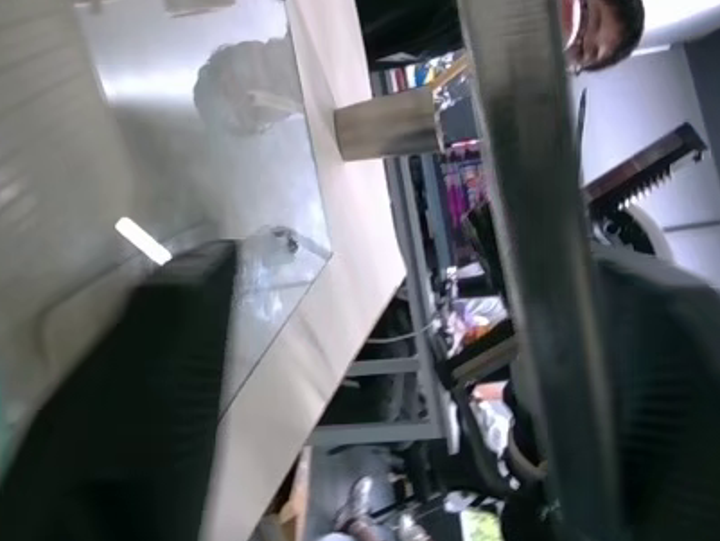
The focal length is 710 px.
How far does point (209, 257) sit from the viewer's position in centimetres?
9.1

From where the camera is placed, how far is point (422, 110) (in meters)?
0.600

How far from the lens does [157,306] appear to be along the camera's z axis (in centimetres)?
7.9

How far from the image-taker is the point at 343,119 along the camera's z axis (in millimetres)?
586
